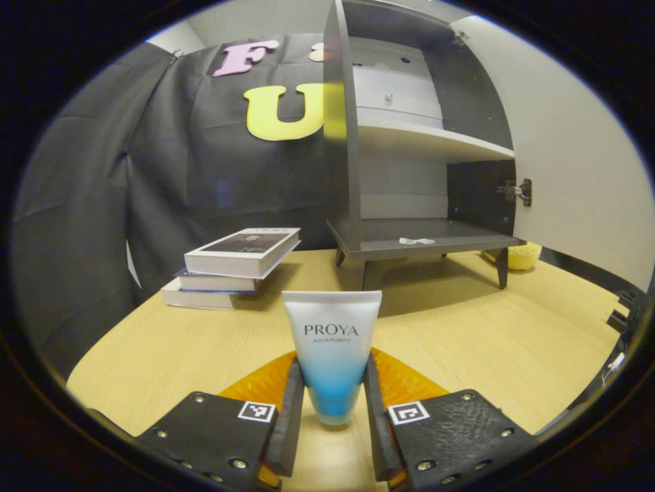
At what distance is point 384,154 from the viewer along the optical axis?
0.163m

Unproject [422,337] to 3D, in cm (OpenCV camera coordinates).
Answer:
(5.0, 5.5, 9.9)

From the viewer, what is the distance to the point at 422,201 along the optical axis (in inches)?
7.80

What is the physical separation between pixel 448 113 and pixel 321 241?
0.780 ft

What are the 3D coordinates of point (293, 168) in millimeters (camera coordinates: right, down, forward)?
(-42, -108, 251)

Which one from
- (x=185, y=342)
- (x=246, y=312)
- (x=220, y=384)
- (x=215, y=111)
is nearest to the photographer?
(x=220, y=384)

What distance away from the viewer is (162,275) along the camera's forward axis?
10.14 inches

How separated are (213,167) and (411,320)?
285mm

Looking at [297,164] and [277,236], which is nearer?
[277,236]

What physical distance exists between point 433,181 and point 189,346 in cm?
25.4

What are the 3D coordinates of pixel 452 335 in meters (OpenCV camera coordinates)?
(0.067, 0.055, 0.095)

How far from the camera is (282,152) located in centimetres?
24.4

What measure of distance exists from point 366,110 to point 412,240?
0.533 ft

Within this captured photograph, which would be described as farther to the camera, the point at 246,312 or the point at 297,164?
the point at 297,164

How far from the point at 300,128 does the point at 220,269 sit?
0.723 ft

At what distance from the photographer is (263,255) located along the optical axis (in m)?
0.124

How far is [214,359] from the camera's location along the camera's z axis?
8.7cm

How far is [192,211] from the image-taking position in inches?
9.70

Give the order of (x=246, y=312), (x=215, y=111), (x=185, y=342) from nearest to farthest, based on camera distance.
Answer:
1. (x=185, y=342)
2. (x=246, y=312)
3. (x=215, y=111)

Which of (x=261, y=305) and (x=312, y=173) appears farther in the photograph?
(x=312, y=173)

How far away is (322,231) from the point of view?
0.894 ft

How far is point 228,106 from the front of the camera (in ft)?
0.737
